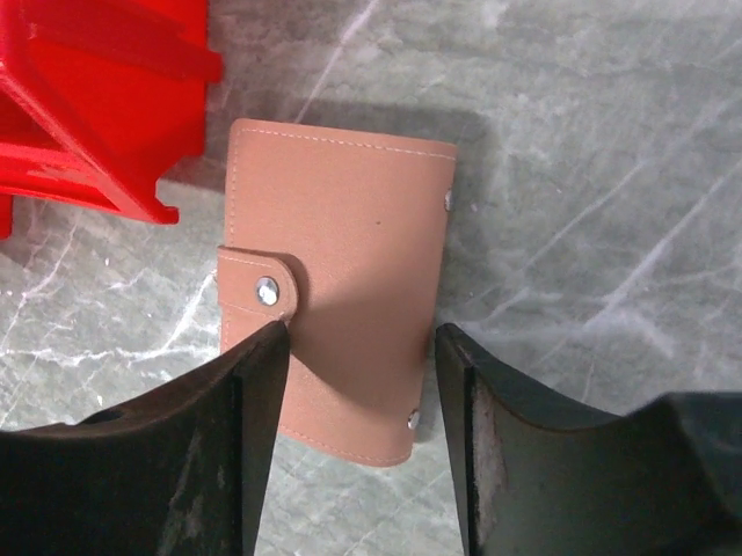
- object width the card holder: 2.9 inches
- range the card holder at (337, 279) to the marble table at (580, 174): 3.0 inches
